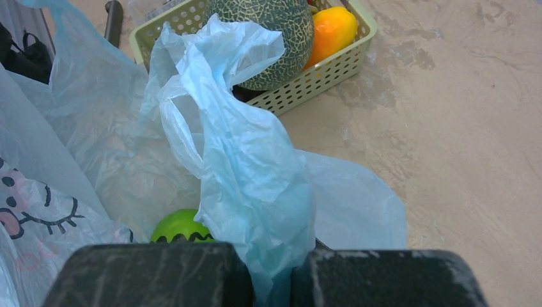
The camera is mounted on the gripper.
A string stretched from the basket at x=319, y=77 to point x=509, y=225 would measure 0.289m.
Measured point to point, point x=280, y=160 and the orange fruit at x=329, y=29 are 0.290m apart.
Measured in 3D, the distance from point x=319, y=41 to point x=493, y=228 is 0.303m.
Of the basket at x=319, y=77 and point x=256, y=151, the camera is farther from the basket at x=319, y=77.
